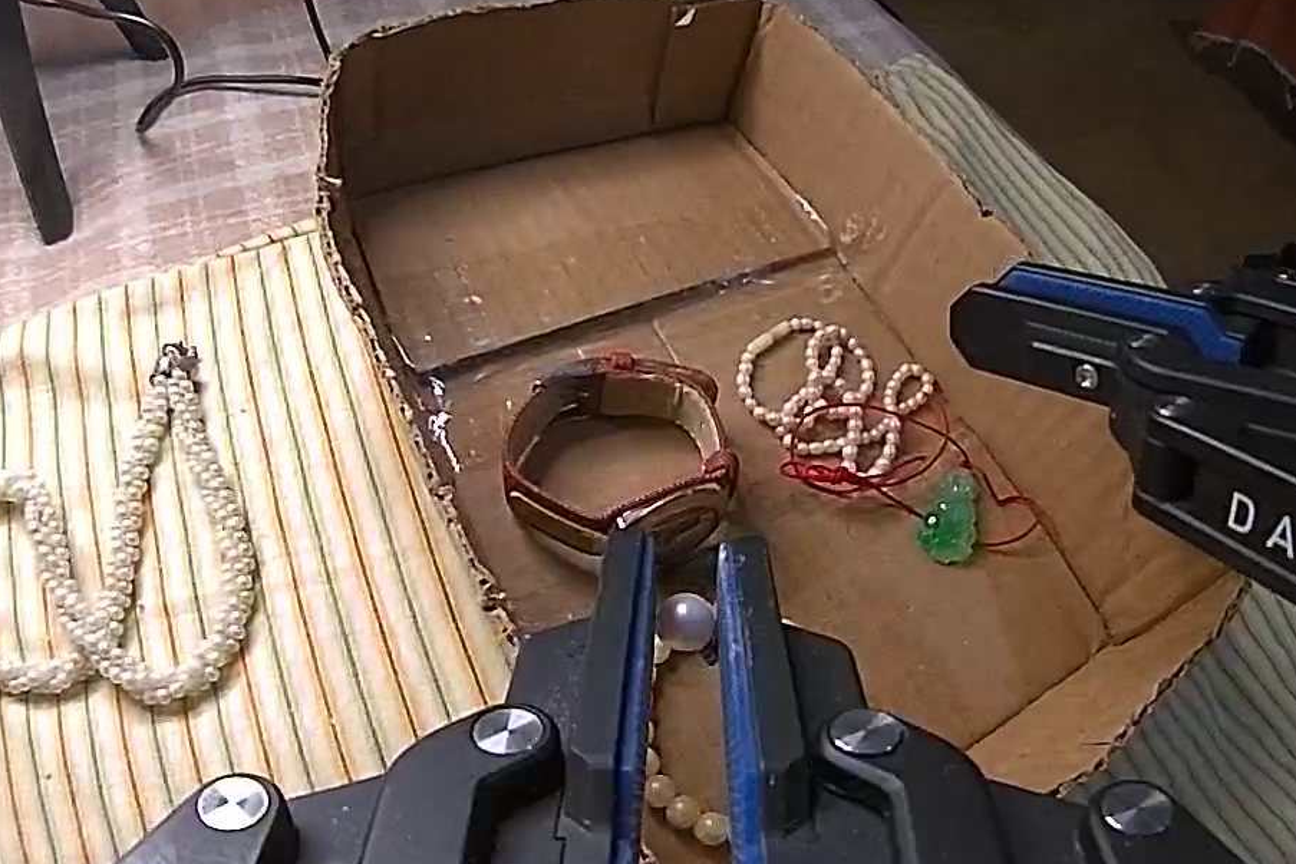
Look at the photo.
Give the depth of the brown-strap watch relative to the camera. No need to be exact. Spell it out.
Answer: two hundred forty-one millimetres
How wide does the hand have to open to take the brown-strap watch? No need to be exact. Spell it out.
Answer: sixty-two millimetres
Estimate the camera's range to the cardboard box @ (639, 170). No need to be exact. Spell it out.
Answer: three hundred seventeen millimetres
